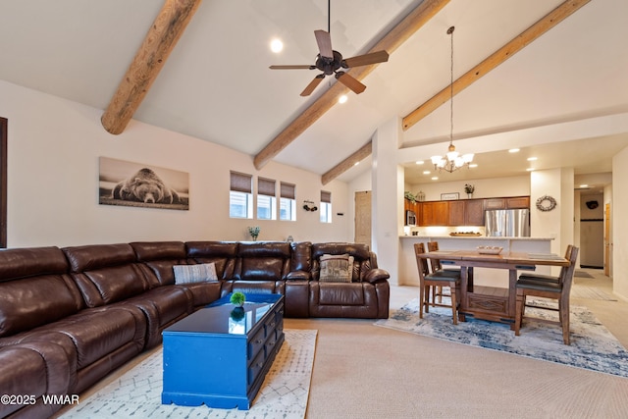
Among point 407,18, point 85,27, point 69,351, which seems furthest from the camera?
point 407,18

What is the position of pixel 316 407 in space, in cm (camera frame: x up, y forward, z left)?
(-131, 192, -2)

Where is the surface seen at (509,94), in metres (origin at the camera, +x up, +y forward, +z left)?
(2.04, 5.16, -3.48)

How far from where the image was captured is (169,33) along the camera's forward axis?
3.19 m

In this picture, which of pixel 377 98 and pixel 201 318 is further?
pixel 377 98

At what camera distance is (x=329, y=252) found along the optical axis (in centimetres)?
445

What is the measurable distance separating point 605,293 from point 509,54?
14.8 ft

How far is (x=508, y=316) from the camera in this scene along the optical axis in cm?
334

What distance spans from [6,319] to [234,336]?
172 centimetres

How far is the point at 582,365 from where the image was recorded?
98.7 inches

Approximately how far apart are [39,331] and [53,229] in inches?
78.9

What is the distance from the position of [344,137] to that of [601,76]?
4493mm

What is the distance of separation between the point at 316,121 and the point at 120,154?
3529 mm

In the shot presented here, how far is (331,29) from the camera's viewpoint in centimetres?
404

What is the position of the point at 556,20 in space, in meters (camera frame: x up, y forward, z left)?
(2.88, 4.41, -3.69)

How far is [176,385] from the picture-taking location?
6.43 feet

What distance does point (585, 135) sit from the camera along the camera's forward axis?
4.50 meters

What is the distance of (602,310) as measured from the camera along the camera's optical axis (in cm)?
411

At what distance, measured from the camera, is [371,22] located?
406 cm

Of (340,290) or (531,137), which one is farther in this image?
(531,137)

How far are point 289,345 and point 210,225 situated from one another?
11.2 feet

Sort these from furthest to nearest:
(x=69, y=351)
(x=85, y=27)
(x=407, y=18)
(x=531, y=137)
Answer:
(x=531, y=137) → (x=407, y=18) → (x=85, y=27) → (x=69, y=351)

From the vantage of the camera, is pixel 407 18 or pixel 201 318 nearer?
pixel 201 318
